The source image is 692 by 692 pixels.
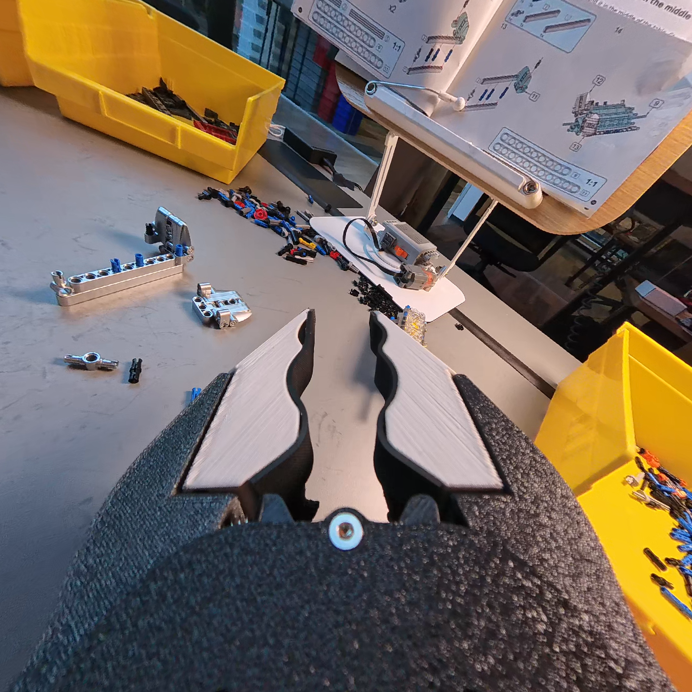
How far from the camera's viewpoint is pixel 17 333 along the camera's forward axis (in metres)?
0.165

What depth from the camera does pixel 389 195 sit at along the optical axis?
94.48 inches

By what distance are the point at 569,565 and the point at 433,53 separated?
382mm

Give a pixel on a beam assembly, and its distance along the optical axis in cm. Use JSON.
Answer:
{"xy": [119, 275], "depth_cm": 20.3}

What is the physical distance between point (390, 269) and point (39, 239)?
34.3cm

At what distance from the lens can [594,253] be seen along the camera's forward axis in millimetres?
3377

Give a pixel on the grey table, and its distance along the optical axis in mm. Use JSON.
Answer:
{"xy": [56, 412], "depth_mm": 148}

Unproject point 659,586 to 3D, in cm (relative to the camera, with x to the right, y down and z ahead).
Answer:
(23.7, 18.2, 21.9)

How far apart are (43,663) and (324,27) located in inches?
17.44

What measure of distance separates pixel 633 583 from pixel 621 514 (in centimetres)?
6.1

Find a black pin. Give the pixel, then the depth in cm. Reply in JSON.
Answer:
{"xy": [134, 371], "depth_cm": 17.3}

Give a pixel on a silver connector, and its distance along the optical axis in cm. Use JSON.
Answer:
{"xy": [91, 361], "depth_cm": 16.8}

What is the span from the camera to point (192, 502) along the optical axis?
6.0cm

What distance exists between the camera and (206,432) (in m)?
0.075

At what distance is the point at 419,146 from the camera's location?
0.310 metres

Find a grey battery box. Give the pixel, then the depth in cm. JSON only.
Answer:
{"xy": [406, 239], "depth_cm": 39.9}

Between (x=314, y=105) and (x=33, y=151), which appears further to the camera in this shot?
(x=314, y=105)

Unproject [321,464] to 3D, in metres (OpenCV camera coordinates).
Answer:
(-0.016, 0.076, 0.186)

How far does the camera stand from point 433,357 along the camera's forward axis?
103 mm

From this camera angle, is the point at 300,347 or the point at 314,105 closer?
the point at 300,347

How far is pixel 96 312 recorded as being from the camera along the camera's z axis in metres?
0.193

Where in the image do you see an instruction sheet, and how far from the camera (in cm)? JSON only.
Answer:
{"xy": [543, 93], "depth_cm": 26.0}

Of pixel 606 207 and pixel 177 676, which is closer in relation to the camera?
pixel 177 676
